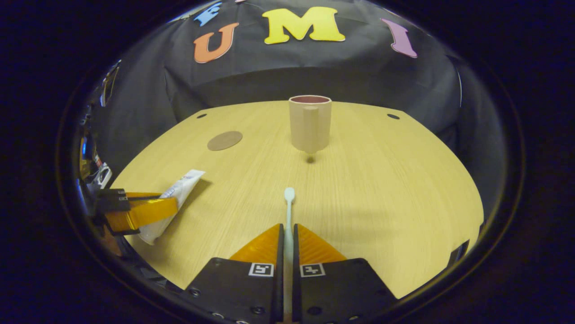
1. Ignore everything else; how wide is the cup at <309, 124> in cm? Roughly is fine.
7 centimeters
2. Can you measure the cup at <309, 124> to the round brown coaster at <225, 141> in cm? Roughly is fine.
23 centimeters
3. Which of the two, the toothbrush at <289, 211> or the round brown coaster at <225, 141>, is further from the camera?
the round brown coaster
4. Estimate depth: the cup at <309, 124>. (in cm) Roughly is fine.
20 centimeters
